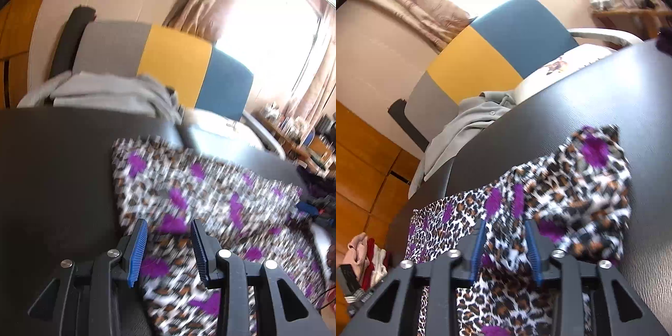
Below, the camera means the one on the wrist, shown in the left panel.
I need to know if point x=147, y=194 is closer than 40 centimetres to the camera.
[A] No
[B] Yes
[B] Yes
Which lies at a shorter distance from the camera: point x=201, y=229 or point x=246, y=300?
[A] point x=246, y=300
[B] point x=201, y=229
[A] point x=246, y=300
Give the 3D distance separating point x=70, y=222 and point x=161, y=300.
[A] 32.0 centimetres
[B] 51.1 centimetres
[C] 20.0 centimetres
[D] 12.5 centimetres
[D] 12.5 centimetres
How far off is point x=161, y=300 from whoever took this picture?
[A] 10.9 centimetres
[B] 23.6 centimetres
[A] 10.9 centimetres
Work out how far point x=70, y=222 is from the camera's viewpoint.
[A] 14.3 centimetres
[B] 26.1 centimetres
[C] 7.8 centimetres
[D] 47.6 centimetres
[A] 14.3 centimetres
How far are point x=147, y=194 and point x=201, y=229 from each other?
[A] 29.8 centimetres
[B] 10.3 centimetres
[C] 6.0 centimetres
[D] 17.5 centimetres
[B] 10.3 centimetres
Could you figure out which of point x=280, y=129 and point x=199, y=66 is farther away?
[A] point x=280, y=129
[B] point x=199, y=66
[A] point x=280, y=129
